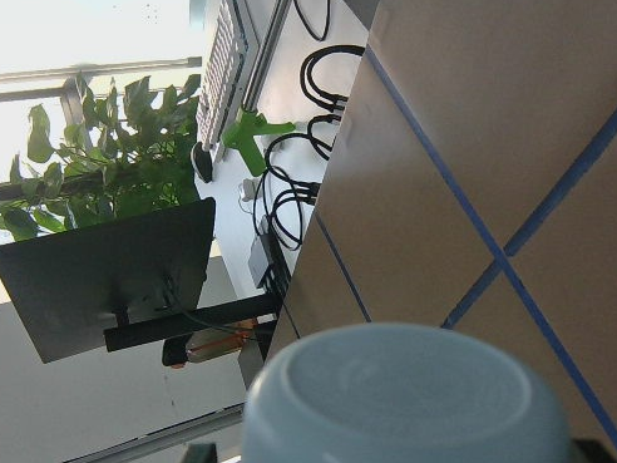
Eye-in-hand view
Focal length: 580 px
Query: What distance is the spot at [363, 9] from the camera at, in cm?
Result: About 61.4 cm from the camera.
Query: Find the depth of the spot at [14, 284]. [cm]
Result: Somewhere near 88.1 cm.
Query: What's the range from the camera to the spot at [117, 448], in cm?
Result: About 117.1 cm from the camera.
